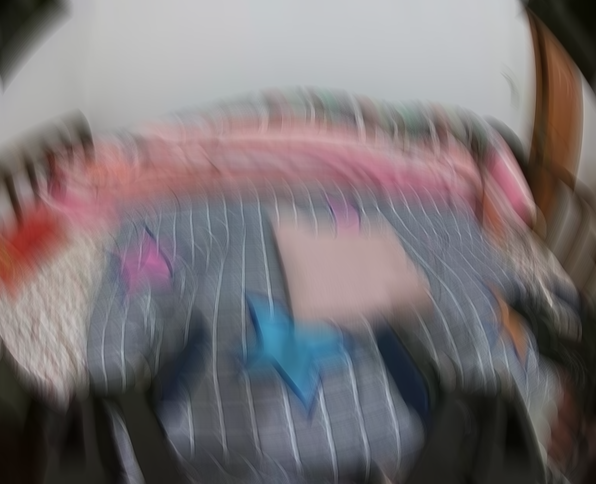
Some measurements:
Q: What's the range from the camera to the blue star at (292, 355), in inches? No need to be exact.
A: 11
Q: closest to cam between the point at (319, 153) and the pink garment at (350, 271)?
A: pink garment at (350, 271)
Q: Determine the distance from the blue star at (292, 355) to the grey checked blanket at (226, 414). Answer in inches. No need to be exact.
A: 4
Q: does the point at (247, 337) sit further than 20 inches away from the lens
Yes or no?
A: no
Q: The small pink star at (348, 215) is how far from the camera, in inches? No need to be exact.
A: 22
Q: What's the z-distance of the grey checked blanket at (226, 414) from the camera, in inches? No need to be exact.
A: 9
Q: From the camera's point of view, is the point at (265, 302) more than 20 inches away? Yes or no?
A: no
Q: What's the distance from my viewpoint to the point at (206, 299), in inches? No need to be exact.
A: 13
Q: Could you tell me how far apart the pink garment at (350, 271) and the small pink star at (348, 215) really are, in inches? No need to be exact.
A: 10
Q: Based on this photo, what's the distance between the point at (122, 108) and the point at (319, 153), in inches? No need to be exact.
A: 36
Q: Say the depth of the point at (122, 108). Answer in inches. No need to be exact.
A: 28
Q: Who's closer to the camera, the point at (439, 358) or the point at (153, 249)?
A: point at (439, 358)
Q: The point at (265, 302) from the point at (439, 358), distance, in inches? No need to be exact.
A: 11
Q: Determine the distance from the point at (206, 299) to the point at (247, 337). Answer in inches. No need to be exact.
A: 4
